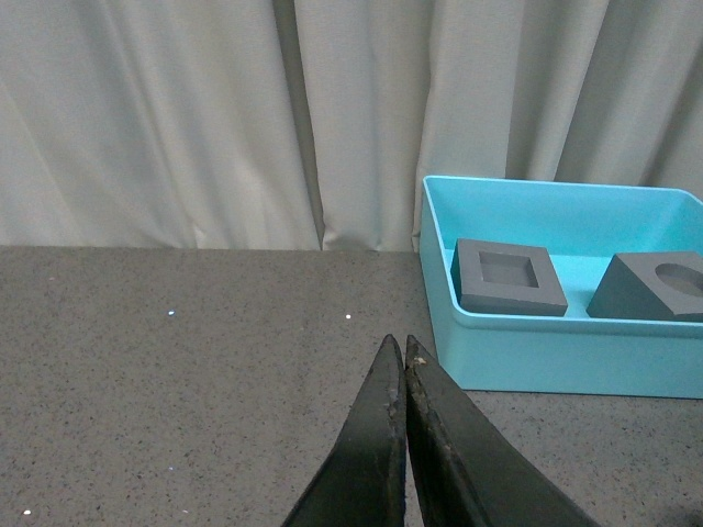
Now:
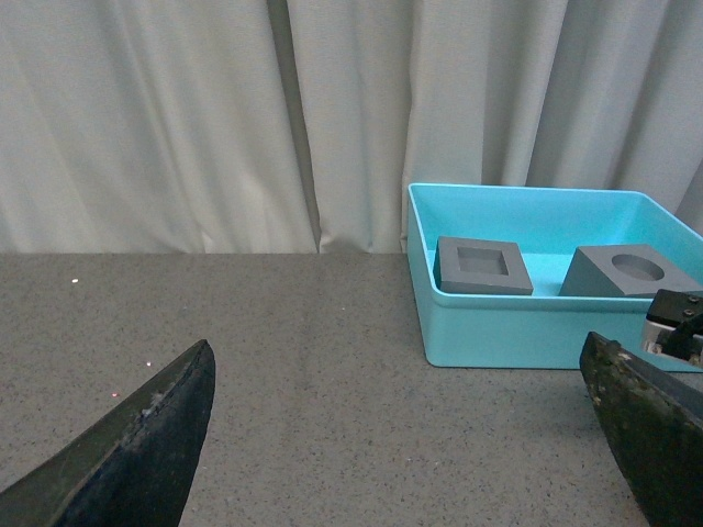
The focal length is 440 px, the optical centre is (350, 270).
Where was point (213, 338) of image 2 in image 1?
[202, 350]
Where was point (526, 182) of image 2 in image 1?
[556, 177]
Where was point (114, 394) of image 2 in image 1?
[87, 417]
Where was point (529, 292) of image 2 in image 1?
[564, 310]
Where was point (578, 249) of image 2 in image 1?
[616, 257]
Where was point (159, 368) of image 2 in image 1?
[140, 385]
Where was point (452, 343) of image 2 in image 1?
[472, 365]
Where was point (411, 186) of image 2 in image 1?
[426, 178]
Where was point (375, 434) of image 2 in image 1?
hidden
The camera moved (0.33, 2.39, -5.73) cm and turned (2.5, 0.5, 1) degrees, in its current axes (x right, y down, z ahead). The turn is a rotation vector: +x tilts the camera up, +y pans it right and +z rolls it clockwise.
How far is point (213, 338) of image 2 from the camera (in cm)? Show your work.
Match in image 1: (202, 350)
Lens distortion: small
Corrected for the turn = (202, 350) rotated by (-2.5, -0.5, -1) degrees = (198, 373)
Parallax in y = 373 - 338 = 35 px
Pixels from centre = 373 - 270 = 103 px
Depth = (focal length * move down - pixels from centre * move ahead) / parallax = (440 * 2.39 - 103 * (-5.73)) / 35 = (1051.6 - (-590.19)) / 35 = 1641.79 / 35 = 46.9 cm
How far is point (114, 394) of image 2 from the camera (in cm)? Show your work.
Match in image 1: (87, 417)
Lens distortion: small
Corrected for the turn = (87, 417) rotated by (-2.5, -0.5, -1) degrees = (80, 444)
Parallax in y = 444 - 394 = 50 px
Pixels from centre = 444 - 270 = 174 px
Depth = (focal length * move down - pixels from centre * move ahead) / parallax = (440 * 2.39 - 174 * (-5.73)) / 50 = (1051.6 - (-997.02)) / 50 = 2048.62 / 50 = 41.0 cm
